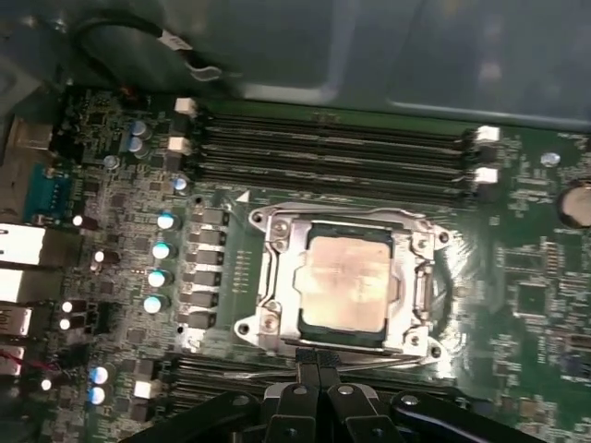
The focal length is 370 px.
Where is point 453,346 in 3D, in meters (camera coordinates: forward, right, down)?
(0.178, 0.078, 0.059)

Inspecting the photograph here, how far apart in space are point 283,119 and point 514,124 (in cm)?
12.3

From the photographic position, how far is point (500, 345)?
17.8cm

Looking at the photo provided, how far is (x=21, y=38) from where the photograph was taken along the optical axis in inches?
5.41

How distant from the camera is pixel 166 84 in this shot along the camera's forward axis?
0.636 feet

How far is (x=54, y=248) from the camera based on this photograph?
171 millimetres

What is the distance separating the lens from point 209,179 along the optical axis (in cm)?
19.1

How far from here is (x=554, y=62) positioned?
14.1 cm

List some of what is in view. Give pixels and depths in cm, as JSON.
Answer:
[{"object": "motherboard", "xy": [518, 277], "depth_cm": 18.2}, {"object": "cpu", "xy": [345, 282], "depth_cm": 17.6}]

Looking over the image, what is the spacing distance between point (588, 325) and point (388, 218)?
111 millimetres

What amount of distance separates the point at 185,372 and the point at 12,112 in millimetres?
147

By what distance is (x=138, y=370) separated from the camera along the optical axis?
16.4 centimetres

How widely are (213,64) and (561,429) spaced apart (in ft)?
0.79

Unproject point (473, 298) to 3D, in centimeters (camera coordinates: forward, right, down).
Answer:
(18.1, 8.9, 3.6)

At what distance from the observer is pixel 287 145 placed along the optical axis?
7.57 inches

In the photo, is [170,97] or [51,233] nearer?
[51,233]

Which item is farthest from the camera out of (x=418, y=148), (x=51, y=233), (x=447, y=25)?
(x=418, y=148)

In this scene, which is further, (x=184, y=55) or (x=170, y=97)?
(x=170, y=97)
